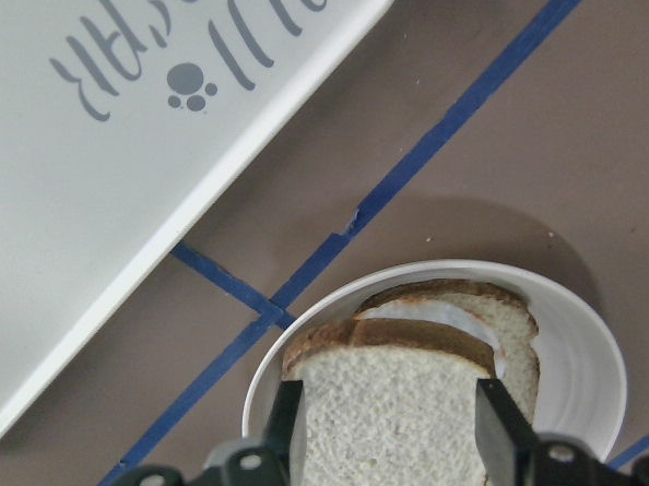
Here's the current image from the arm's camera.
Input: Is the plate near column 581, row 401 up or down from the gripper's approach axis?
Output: down
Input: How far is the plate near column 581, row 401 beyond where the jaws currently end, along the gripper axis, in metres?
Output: 0.114
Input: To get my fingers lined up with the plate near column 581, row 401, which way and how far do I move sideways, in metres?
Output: right: 0.114
